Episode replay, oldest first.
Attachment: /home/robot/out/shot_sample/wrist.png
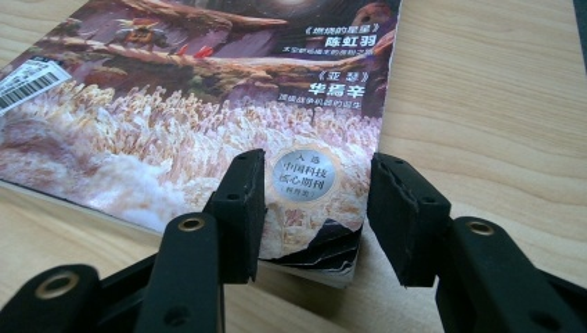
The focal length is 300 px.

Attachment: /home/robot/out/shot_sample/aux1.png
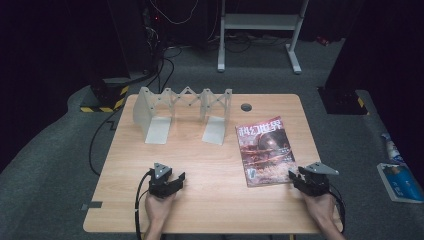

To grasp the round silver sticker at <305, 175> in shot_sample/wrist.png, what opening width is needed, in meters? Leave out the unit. 0.022
